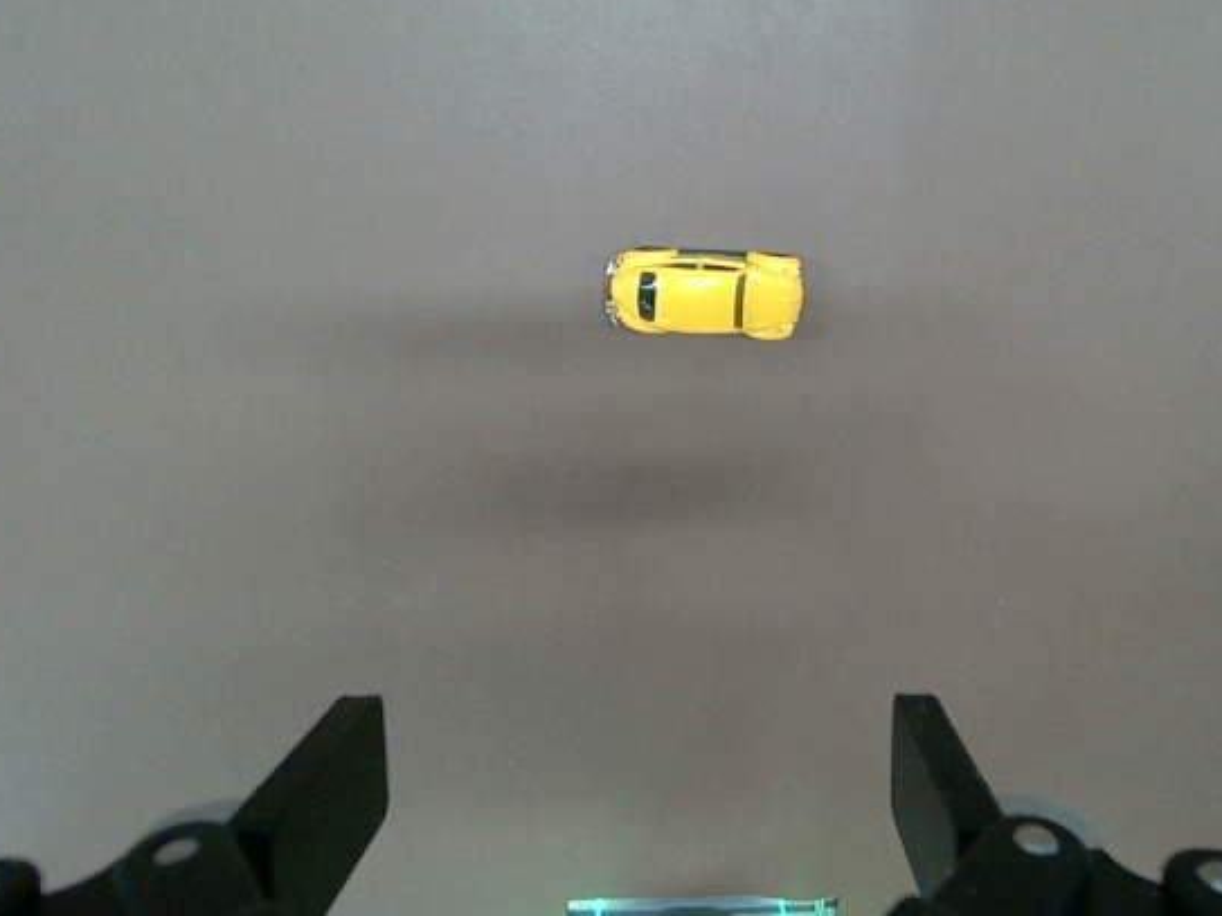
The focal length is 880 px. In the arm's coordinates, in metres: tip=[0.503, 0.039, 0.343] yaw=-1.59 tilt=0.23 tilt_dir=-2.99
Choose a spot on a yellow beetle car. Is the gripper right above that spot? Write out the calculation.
Yellow beetle car: at (660, 291)
Spot straight below the gripper: (650, 315)
Gap right in the picture ~ 0.006 m
Gap up in the picture ~ 0.013 m
Picture right, in the arm's axes = (cos(yaw), sin(yaw)) = (cos(-1.59), sin(-1.59)) = (-0.019, -1.000)
Picture up, in the arm's axes = (-sin(yaw), cos(yaw)) = (1.000, -0.019)
Move = gap right * picture right + gap up * picture up = 0.006 * (-0.019, -1.000) + 0.013 * (1.000, -0.019) = (0.013, -0.006) m
Goal = tip + move = (0.503, 0.039) + (0.013, -0.006) = (0.516, 0.033) m
Length of the move = sqrt(0.013**2 + (-0.006)**2) = 0.014 m
Lined up (within 0.02 m)? 0.014 < 0.02, so yes
